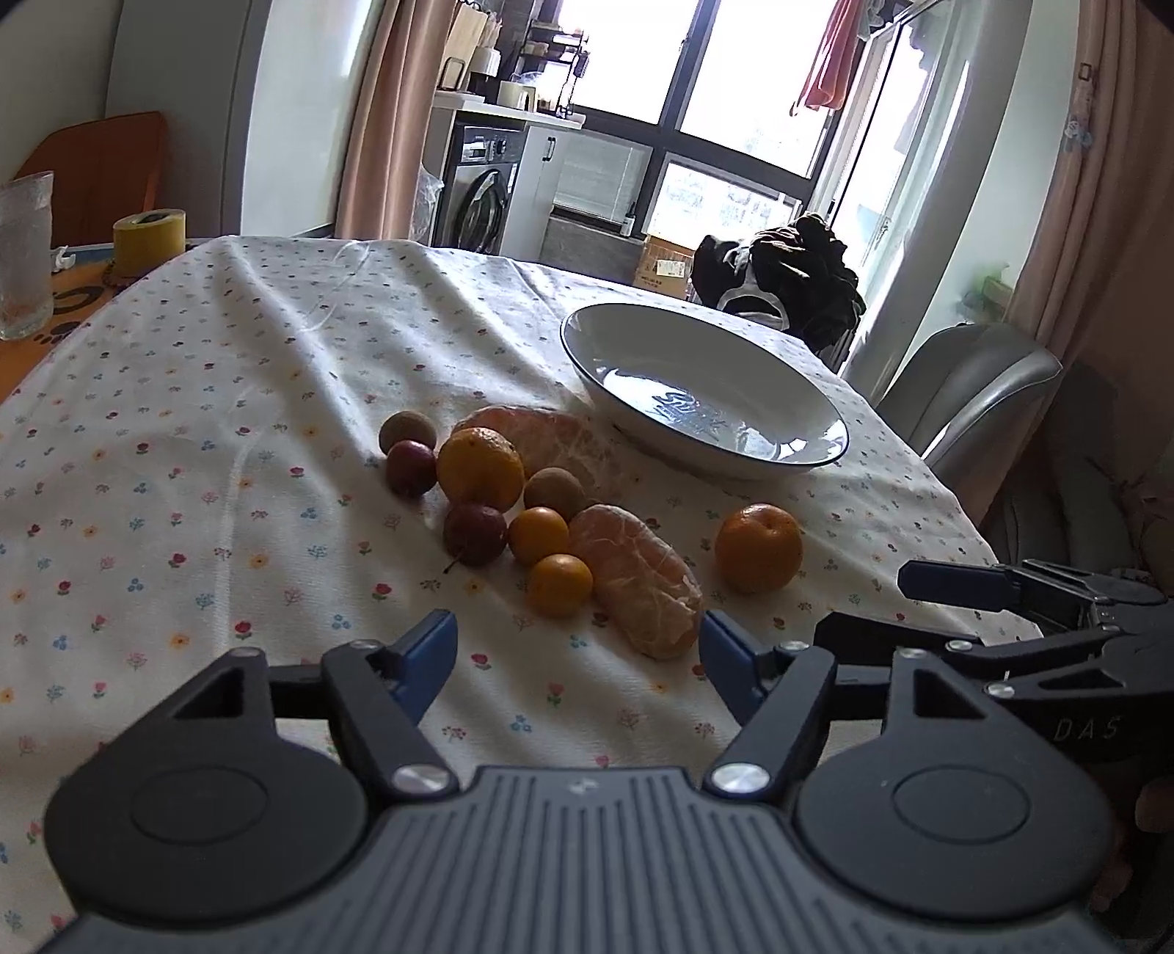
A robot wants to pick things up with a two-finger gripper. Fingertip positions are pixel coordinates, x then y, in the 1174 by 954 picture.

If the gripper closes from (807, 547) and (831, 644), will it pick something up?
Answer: No

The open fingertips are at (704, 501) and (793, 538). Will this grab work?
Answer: No

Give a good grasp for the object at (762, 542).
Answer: [[692, 515], [812, 609]]

